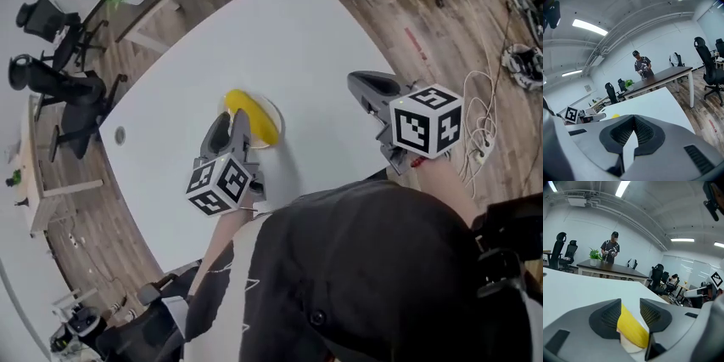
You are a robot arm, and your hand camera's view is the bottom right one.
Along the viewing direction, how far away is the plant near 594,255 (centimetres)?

55.6 centimetres

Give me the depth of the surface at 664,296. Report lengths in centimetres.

219.5 centimetres

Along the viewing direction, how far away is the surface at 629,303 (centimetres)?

24.7 centimetres

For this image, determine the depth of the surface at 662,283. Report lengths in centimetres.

267.4 centimetres

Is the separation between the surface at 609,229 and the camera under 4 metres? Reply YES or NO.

YES

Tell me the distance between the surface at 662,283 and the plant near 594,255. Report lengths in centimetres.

309.9 centimetres

